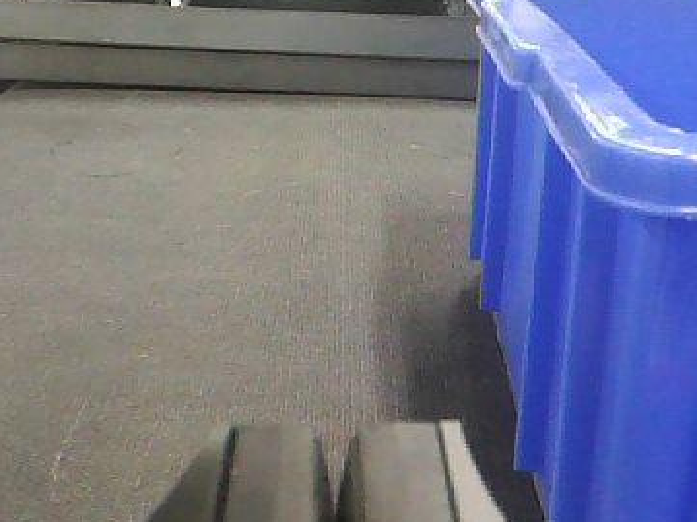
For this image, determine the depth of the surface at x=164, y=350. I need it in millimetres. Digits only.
488
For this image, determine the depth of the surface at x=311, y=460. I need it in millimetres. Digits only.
98
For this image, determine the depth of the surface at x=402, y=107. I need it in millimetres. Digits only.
945
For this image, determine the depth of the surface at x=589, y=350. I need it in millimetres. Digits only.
277
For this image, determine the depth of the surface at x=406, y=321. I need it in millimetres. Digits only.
531
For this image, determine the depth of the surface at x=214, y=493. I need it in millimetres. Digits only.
92
